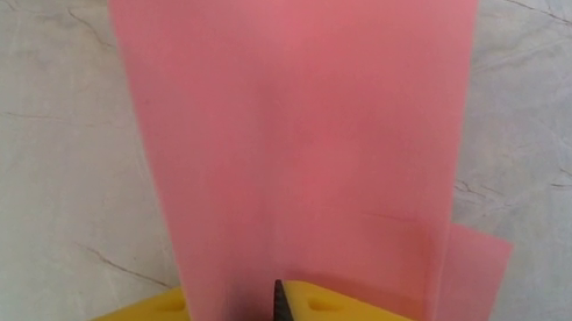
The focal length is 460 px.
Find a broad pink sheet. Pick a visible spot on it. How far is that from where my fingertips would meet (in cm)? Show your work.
Where the fingertips would meet: at (248, 304), depth ≈ 9.3 cm
Broad pink sheet: at (294, 31), depth ≈ 11.9 cm
Forward = object depth − fingertip depth = 11.9 − 9.3 = 2.6 cm
Right of the fingertips ≈ 1.3 cm
Down from the fingertips ≈ -6.1 cm
Straight-line distance = √(forward² + right² + down²) = √(2.6² + 1.3² + (-6.1)²) = 6.8 cm
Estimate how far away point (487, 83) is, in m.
0.123
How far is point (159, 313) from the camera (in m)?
0.075
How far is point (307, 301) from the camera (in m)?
0.078
